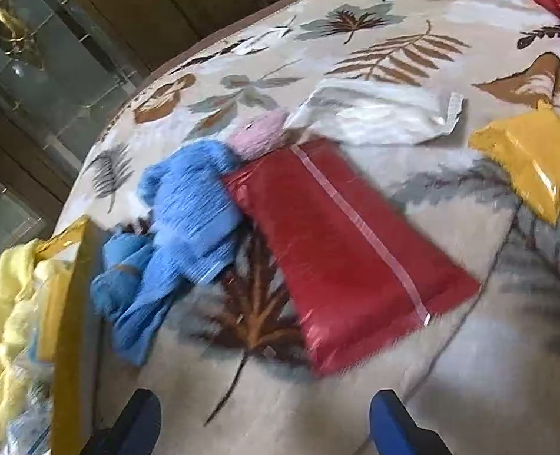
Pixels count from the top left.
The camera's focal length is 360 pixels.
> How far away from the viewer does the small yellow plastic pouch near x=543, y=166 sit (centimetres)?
14.5 centimetres
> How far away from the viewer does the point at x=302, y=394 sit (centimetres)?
15.7 centimetres
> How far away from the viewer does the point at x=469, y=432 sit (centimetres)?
11.5 centimetres
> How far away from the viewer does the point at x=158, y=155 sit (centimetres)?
37.6 centimetres
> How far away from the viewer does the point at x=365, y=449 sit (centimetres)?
12.8 centimetres
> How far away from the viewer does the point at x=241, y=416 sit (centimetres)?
16.4 centimetres
